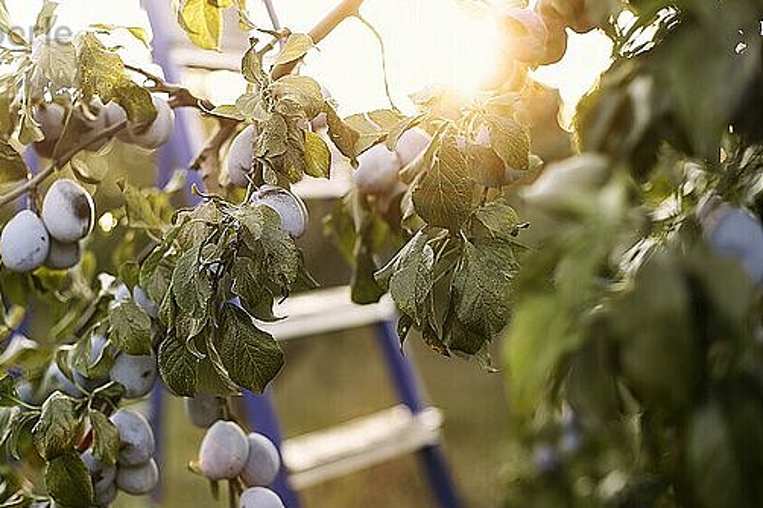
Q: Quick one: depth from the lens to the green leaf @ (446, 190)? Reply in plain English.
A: Estimated at 4 feet.
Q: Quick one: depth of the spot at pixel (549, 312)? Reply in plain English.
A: Estimated at 3 feet.
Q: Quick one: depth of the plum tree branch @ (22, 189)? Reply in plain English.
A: Estimated at 5 feet.
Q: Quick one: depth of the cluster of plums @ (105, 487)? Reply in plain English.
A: Estimated at 5 feet.
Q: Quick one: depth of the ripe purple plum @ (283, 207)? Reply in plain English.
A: Estimated at 4 feet.
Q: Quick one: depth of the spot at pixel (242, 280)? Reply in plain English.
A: Estimated at 4 feet.
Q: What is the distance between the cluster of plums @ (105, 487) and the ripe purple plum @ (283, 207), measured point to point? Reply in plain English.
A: Approximately 1 foot.
